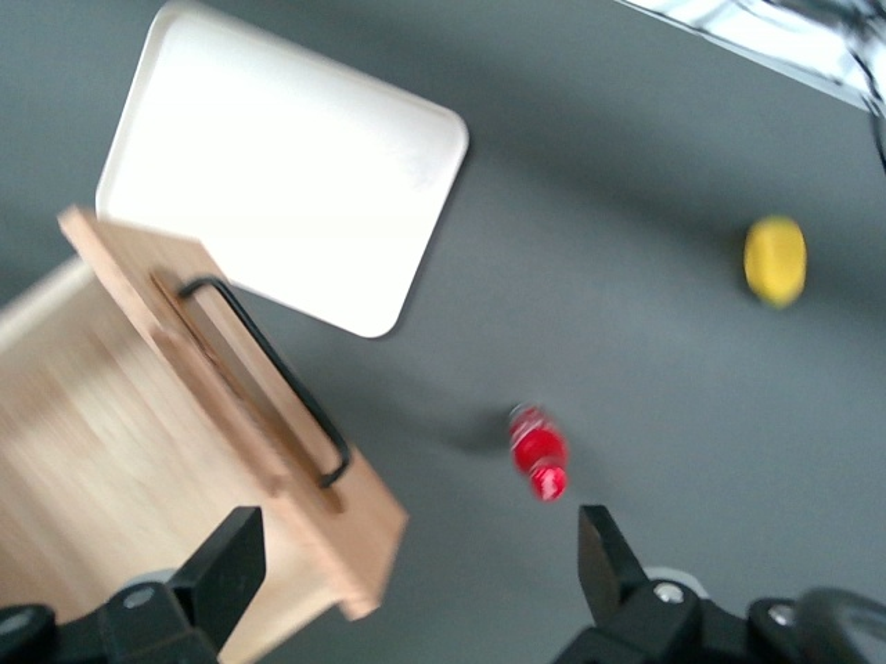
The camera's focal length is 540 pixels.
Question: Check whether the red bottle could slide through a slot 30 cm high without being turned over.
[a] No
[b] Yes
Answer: b

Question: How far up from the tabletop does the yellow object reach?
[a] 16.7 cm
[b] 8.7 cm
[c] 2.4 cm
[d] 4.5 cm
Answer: d

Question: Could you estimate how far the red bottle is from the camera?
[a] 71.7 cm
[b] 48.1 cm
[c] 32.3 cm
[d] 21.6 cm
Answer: b

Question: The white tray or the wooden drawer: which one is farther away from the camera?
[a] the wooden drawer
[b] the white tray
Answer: b

